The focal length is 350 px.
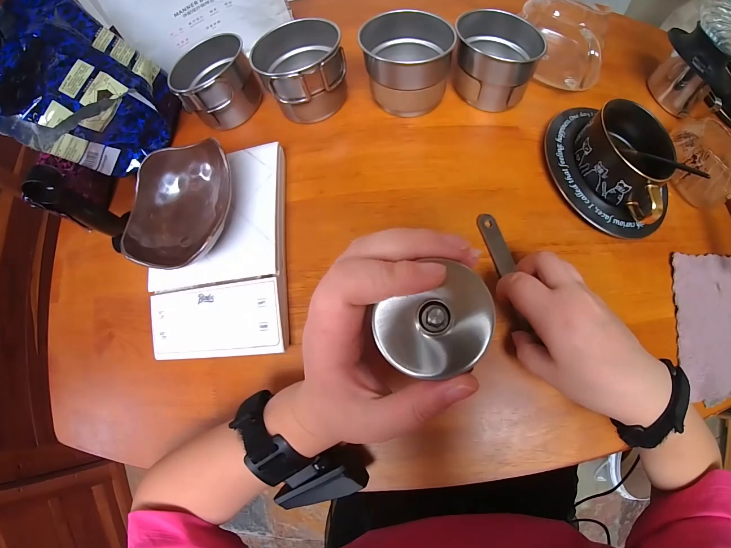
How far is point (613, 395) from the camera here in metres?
0.160

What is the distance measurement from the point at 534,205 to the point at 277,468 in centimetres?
28.6

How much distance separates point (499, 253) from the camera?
270 mm

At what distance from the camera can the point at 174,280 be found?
275mm

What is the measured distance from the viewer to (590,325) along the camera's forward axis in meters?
0.173

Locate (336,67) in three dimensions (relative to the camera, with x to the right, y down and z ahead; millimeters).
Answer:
(-28, -185, 270)

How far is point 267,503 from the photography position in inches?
36.94

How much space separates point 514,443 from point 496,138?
0.900ft

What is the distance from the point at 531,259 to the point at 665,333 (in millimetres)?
179

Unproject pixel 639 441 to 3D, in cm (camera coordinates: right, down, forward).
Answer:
(17.7, 10.6, 15.4)

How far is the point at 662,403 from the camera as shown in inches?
5.81

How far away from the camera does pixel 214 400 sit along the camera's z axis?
0.885ft

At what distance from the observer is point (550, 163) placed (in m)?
0.270

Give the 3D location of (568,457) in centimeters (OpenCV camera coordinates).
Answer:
(16.9, 15.3, 22.6)

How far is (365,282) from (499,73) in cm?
26.1

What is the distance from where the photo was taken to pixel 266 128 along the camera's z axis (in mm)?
340

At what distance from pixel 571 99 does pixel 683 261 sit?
0.693ft

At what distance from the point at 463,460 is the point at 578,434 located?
0.335 feet
